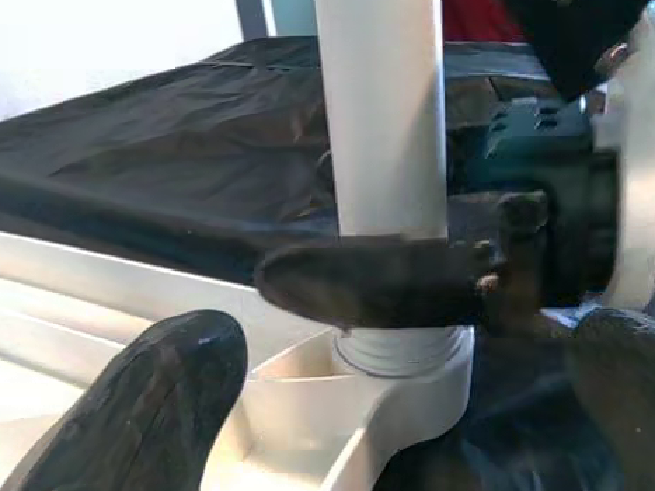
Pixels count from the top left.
What's the spatial distance between the surface at (609, 87) and the surface at (368, 299), in m? Format: JSON
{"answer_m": 0.094}
What's the spatial distance between the surface at (125, 418) and the surface at (373, 37), in m? Format: JSON
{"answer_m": 0.134}
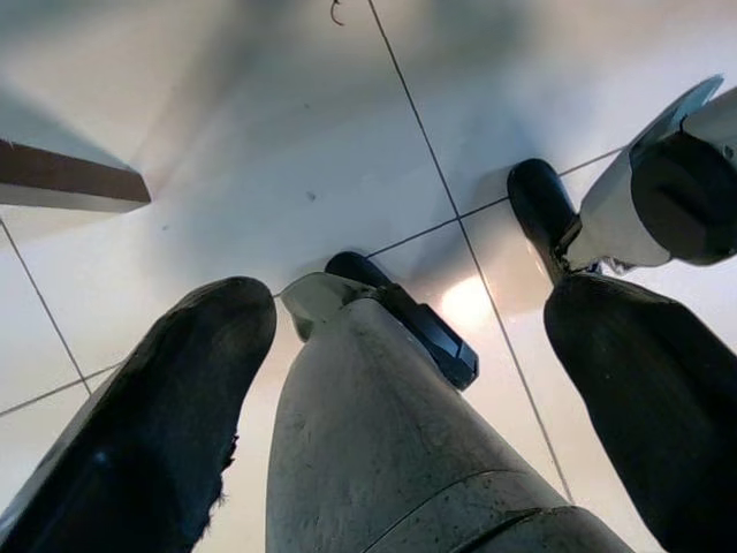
What's the spatial distance between the surface at (656, 256) and the surface at (592, 229), in m? Format: JSON
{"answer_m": 0.088}
What's the spatial distance between the surface at (139, 133) and the surface at (501, 328), in m? Format: JSON
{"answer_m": 0.529}
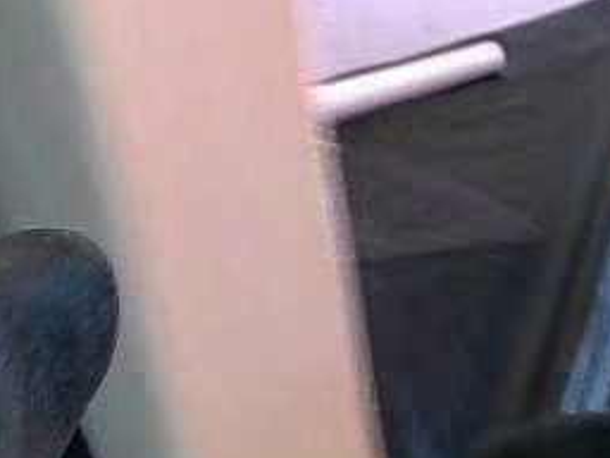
What's the spatial distance between the surface at (36, 399) and the surface at (213, 36), in m? Format: JSON
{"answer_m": 0.092}
What's the spatial distance between the surface at (425, 382) and the surface at (315, 199), in m? Format: JSON
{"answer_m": 0.227}
